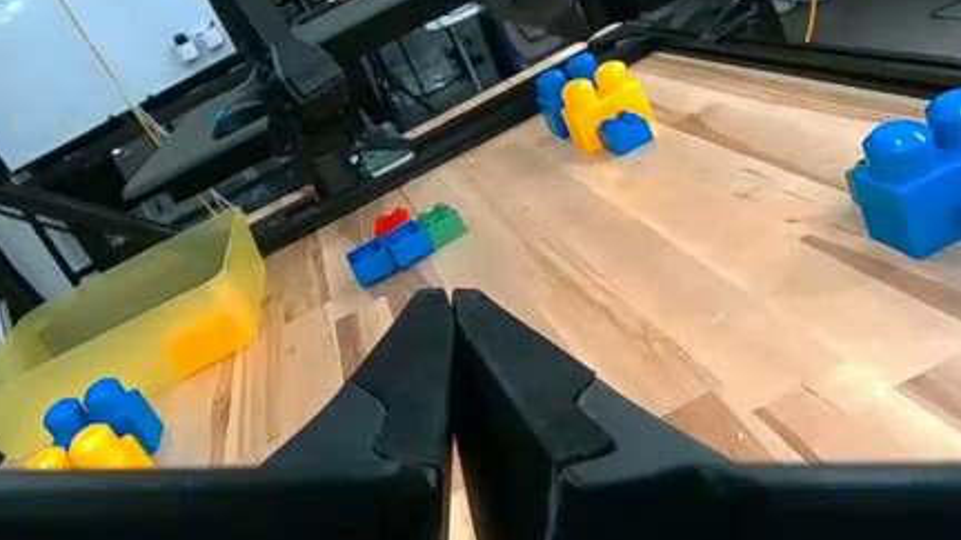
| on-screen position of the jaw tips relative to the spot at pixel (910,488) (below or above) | above |
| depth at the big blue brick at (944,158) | 31.7 cm |
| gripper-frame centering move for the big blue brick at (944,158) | 23.5 cm right, 4.0 cm down |
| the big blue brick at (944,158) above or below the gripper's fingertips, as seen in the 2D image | above |
